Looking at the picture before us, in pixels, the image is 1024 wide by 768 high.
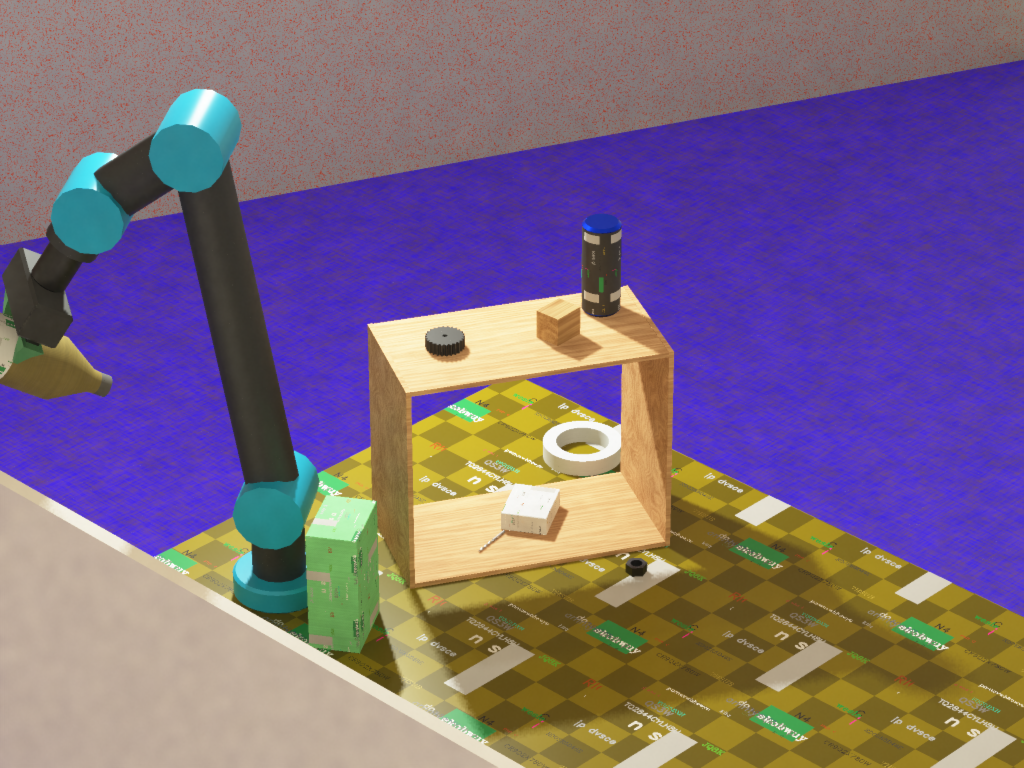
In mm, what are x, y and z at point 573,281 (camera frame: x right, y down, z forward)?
(122, -204, 7310)

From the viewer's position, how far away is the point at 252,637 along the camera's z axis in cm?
427.1

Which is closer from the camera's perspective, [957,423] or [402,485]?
[402,485]

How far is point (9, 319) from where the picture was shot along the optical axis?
4.794 m

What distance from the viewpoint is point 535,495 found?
16.672 ft

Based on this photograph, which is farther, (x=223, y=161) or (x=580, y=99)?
(x=580, y=99)

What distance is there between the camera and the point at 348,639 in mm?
4797

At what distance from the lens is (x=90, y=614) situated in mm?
4505

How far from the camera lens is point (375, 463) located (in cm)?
503.2

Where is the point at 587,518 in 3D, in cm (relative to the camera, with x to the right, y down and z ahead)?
(10.4, 18.6, 508.0)

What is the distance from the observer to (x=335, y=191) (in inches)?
301.52

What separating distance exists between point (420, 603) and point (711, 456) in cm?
188.3

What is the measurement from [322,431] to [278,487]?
2.000 m

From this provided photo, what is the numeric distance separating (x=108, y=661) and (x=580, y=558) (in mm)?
768

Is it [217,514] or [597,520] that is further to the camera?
[217,514]

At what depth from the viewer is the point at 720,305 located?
23.691 ft

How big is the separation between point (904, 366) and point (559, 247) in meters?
0.817
